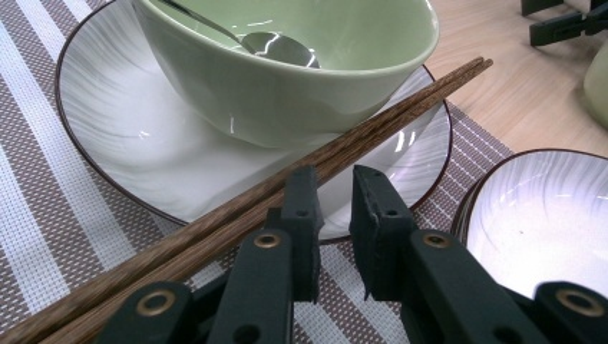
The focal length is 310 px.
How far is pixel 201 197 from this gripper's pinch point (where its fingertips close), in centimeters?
6.1

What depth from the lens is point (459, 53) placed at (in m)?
0.28

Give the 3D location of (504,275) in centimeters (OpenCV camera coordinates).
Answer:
(8.8, 4.6, 13.7)

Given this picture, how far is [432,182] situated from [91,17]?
0.17 m

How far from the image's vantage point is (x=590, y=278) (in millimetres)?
149

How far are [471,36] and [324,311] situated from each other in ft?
1.01

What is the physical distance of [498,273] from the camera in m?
0.14

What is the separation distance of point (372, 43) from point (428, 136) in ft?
0.19

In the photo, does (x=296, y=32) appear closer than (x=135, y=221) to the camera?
No

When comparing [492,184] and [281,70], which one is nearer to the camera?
[281,70]

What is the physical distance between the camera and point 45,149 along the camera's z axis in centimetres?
13.6

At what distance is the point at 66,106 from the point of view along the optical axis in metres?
0.11

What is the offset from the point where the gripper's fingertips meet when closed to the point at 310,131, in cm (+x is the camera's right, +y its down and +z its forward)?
(-0.7, -2.3, 0.5)

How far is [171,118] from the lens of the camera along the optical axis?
16.0 centimetres

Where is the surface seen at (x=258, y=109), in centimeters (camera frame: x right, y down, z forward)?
(-1.5, -2.1, 10.5)

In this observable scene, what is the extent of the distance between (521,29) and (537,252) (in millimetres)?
314

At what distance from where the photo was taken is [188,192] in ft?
0.45

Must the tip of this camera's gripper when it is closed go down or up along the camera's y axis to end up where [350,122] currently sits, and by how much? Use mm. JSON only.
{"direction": "up", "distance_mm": 25}

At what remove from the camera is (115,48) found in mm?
153

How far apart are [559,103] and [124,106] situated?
332 mm

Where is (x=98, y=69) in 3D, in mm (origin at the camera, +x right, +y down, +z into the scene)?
(-94, -47, 141)

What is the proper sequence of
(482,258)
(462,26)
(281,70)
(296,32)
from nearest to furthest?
(281,70)
(482,258)
(296,32)
(462,26)

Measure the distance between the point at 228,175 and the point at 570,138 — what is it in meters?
0.26

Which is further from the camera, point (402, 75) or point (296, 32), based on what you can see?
point (296, 32)

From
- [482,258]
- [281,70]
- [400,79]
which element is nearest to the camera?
[281,70]

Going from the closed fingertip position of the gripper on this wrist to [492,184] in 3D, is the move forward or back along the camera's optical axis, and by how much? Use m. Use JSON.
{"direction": "forward", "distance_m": 0.021}

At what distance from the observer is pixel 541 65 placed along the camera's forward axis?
306 millimetres
